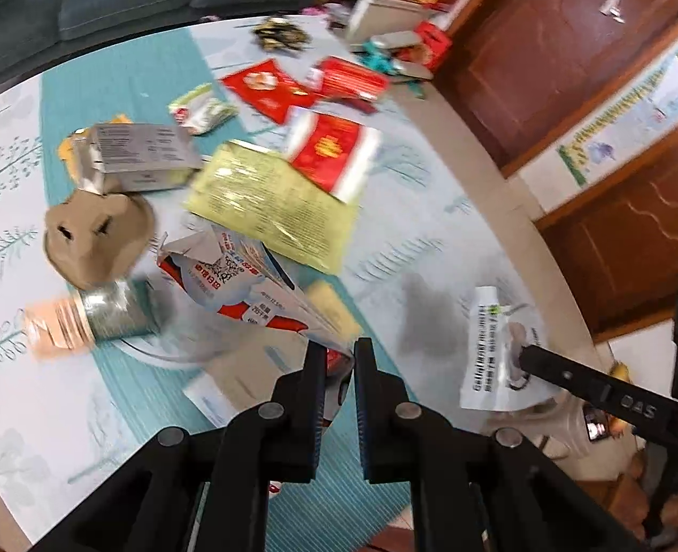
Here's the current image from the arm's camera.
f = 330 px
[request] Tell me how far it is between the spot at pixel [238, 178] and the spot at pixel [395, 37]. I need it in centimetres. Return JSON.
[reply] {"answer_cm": 172.1}
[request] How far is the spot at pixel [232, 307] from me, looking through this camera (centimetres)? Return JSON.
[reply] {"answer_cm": 12.3}
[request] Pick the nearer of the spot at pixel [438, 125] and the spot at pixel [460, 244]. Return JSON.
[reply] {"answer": "spot at pixel [460, 244]"}
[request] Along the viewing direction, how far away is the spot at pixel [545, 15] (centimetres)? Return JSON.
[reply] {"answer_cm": 112.7}
